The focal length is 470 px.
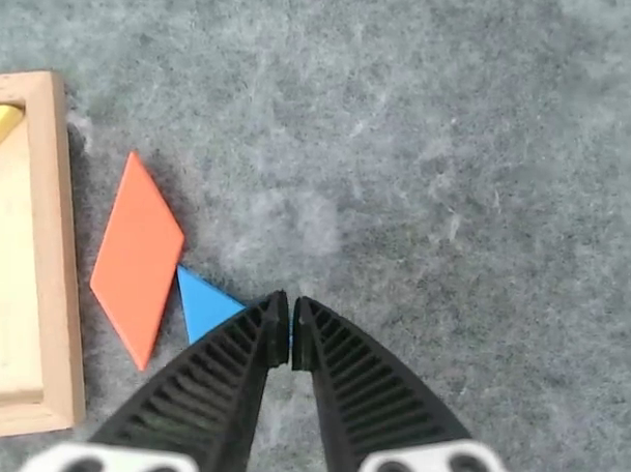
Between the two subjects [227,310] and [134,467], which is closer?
[134,467]

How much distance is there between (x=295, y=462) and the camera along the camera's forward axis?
168 mm

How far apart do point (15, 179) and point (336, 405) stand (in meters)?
0.141

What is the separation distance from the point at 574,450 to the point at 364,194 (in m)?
0.124

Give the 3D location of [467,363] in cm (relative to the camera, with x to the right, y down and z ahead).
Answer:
(5.7, 4.8, 17.3)

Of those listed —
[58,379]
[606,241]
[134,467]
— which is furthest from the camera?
[606,241]

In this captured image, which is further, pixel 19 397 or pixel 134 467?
pixel 19 397

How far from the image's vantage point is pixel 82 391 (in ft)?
0.543

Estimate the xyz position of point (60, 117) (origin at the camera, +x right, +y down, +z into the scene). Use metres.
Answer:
(-0.090, -0.042, 0.167)

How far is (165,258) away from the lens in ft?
0.539

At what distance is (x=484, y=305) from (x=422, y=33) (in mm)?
107

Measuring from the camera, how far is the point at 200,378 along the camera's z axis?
9.8cm

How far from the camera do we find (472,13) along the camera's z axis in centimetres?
18.0

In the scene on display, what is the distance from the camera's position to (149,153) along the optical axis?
0.172 metres

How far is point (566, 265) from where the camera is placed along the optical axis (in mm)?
177

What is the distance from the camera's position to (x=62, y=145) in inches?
6.56

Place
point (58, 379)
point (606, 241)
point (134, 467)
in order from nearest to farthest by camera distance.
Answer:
1. point (134, 467)
2. point (58, 379)
3. point (606, 241)

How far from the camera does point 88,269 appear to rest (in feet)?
0.555

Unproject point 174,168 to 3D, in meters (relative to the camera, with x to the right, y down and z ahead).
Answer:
(-0.052, -0.025, 0.173)

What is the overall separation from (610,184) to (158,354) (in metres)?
0.182

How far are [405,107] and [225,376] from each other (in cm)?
12.3

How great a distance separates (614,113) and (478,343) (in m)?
0.105

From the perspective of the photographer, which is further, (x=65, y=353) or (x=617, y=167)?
(x=617, y=167)
